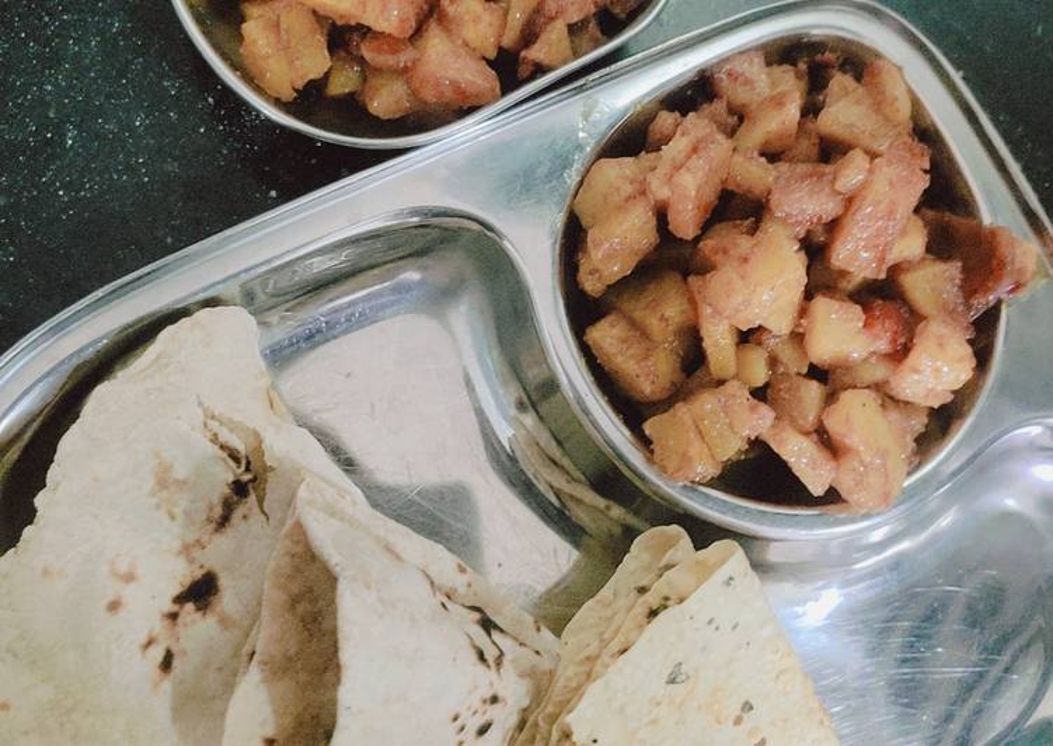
Query: how far away is the flatbread at x=382, y=638 from the camera in this shot
[cm] Roughly is fine. Say it as you would aloud.
Result: twenty-nine centimetres
Query: Is the diced potato piece at x=879, y=212 nearer than 70 centimetres to the camera or not?
Result: yes
Query: Pixel x=241, y=3 is how far from the diced potato piece at x=879, y=212 (cm)? Roughly is fine. Say it as you would aloud.
Result: sixteen centimetres
Query: please estimate depth for pixel x=241, y=3
[cm] Roughly is fine. Say it as you would aloud.
Result: thirty-six centimetres
Query: How far does the flatbread at x=382, y=638 sit from pixel x=546, y=240 (cm)? Roughly is fine. Say it as you would aloud.
Result: eleven centimetres
